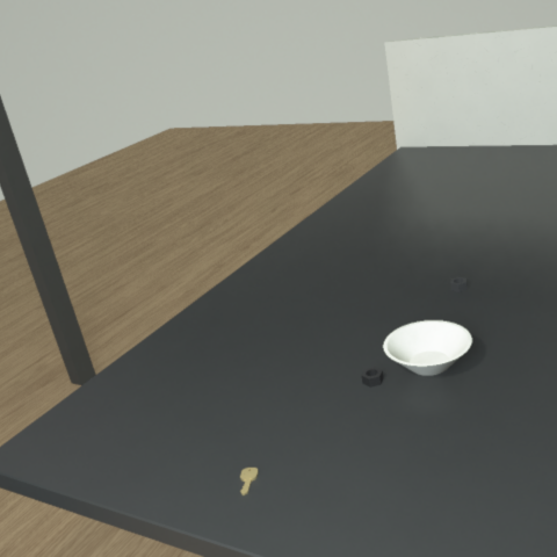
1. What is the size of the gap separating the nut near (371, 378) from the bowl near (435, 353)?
0.8in.
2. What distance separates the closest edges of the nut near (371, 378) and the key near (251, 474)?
7.8in.
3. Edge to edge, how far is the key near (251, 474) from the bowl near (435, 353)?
9.0in.
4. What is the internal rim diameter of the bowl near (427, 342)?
4.3in.
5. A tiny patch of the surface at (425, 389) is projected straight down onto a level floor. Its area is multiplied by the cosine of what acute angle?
0 deg.
